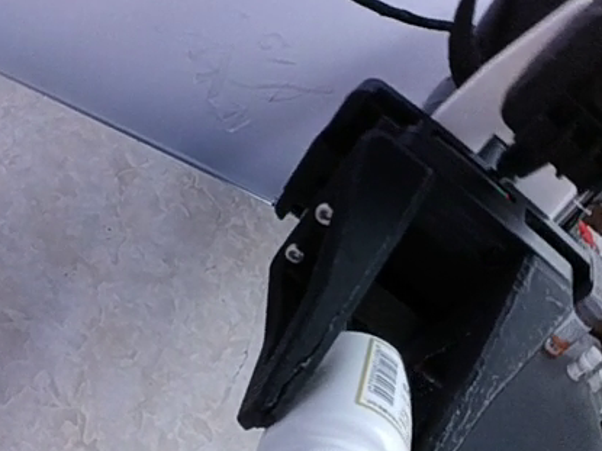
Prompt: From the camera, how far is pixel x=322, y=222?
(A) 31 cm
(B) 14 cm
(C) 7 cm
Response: (B)

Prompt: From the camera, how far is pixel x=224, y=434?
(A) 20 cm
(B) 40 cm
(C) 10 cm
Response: (B)

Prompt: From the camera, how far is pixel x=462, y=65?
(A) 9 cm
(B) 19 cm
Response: (B)

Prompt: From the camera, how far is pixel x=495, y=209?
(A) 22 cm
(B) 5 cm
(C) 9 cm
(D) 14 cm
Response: (D)

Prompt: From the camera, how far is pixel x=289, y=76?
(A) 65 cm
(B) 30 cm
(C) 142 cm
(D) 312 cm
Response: (A)

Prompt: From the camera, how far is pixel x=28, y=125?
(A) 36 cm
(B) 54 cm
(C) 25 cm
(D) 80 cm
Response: (B)

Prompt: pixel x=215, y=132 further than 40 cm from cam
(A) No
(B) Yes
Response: (B)

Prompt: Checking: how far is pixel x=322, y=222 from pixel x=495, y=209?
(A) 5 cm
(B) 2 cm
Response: (A)

